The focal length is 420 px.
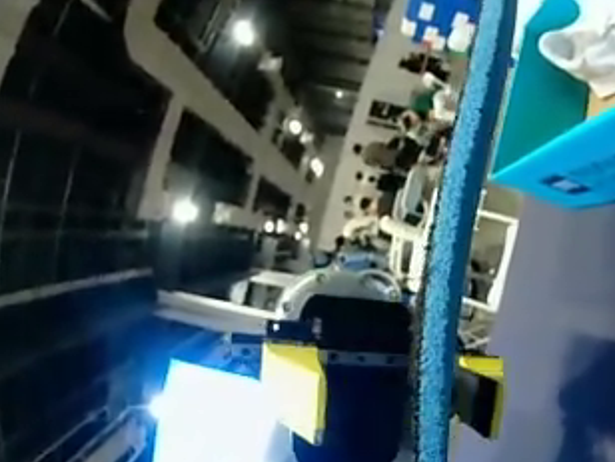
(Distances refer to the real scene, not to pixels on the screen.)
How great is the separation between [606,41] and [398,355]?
451 millimetres

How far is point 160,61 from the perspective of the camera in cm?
556.0

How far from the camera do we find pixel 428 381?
7.8cm

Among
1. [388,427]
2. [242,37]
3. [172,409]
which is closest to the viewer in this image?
[388,427]

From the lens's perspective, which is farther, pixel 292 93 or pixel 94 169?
pixel 292 93

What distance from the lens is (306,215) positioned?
7659 mm

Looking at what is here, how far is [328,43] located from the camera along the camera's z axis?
7.459 meters

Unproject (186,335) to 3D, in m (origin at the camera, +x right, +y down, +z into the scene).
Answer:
(-2.059, 1.573, 6.664)

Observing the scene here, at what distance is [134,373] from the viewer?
597.6 centimetres

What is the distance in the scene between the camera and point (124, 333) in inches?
229.42

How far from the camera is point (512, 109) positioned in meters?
0.565

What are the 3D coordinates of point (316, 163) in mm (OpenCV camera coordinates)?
(125, -1279, 7933)

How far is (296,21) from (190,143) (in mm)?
3028

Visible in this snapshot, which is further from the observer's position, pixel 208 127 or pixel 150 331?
pixel 208 127

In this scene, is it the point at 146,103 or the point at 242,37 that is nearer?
the point at 146,103

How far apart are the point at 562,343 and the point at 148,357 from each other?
6677 mm

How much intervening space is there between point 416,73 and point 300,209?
121.95 inches

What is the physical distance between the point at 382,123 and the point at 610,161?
6.622 m

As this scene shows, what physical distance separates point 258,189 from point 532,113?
24.160ft

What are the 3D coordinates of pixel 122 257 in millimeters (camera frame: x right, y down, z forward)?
(-2711, 213, 5728)

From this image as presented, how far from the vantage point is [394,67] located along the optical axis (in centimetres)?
647.5

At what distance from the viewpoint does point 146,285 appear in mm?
6163

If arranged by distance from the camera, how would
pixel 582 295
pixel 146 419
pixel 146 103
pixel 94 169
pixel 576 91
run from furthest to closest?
pixel 146 419, pixel 146 103, pixel 94 169, pixel 576 91, pixel 582 295
